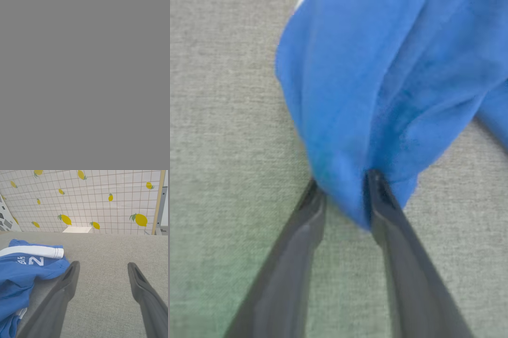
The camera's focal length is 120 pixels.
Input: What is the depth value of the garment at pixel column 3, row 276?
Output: 0.214m.
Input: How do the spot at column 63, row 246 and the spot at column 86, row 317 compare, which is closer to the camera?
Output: The spot at column 86, row 317.
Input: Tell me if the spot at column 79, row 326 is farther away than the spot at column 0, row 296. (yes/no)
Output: No.
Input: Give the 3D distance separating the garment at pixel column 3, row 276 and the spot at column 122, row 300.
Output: 0.203m.
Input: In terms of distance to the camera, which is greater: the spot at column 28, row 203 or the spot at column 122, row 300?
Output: The spot at column 28, row 203.
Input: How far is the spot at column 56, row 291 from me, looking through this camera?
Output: 0.079m.
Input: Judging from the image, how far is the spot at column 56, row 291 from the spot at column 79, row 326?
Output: 0.139m.
